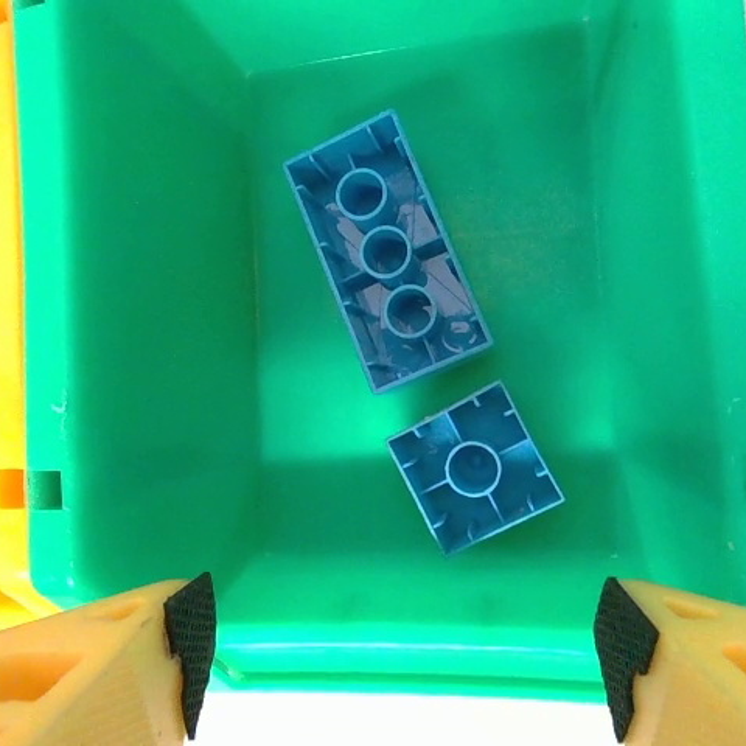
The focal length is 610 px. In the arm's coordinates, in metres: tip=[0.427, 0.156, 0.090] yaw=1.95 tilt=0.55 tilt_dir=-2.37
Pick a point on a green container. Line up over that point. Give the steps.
Green container: at (104, 311)
Where the gripper would land: (454, 535)
Gap right in the image ~ -0.057 m
Gap up in the image ~ 0.049 m
Image right, in the arm's axes = (cos(yaw), sin(yaw)) = (cos(1.95), sin(1.95)) = (-0.370, 0.929)
Image up, in the arm's axes = (-sin(yaw), cos(yaw)) = (-0.929, -0.370)
Move = gap right * image right + gap up * image up = -0.057 * (-0.370, 0.929) + 0.049 * (-0.929, -0.370) = (-0.024, -0.071) m
Target = tip + move = (0.427, 0.156) + (-0.024, -0.071) = (0.403, 0.085) m
Length of the move = sqrt((-0.024)**2 + (-0.071)**2) = 0.075 m
Already lined up (within 0.02 m)? 0.075 >= 0.02, so no
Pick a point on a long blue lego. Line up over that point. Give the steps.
Long blue lego: at (387, 249)
Where the gripper would land: (454, 535)
Gap right in the image ~ -0.016 m
Gap up in the image ~ 0.071 m
Image right, in the arm's axes = (cos(yaw), sin(yaw)) = (cos(1.95), sin(1.95)) = (-0.370, 0.929)
Image up, in the arm's axes = (-sin(yaw), cos(yaw)) = (-0.929, -0.370)
Move = gap right * image right + gap up * image up = -0.016 * (-0.370, 0.929) + 0.071 * (-0.929, -0.370) = (-0.060, -0.041) m
Target = tip + move = (0.427, 0.156) + (-0.060, -0.041) = (0.367, 0.115) m
Length of the move = sqrt((-0.060)**2 + (-0.041)**2) = 0.073 m
Already lined up (within 0.02 m)? 0.073 >= 0.02, so no
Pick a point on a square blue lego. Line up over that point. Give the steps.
Square blue lego: at (473, 467)
Where the gripper would land: (454, 535)
Gap right in the image ~ 0.004 m
Gap up in the image ~ 0.017 m
Image right, in the arm's axes = (cos(yaw), sin(yaw)) = (cos(1.95), sin(1.95)) = (-0.370, 0.929)
Image up, in the arm's axes = (-sin(yaw), cos(yaw)) = (-0.929, -0.370)
Move = gap right * image right + gap up * image up = 0.004 * (-0.370, 0.929) + 0.017 * (-0.929, -0.370) = (-0.017, -0.003) m
Target = tip + move = (0.427, 0.156) + (-0.017, -0.003) = (0.410, 0.153) m
Length of the move = sqrt((-0.017)**2 + (-0.003)**2) = 0.017 m
Already lined up (within 0.02 m)? 0.017 < 0.02, so yes
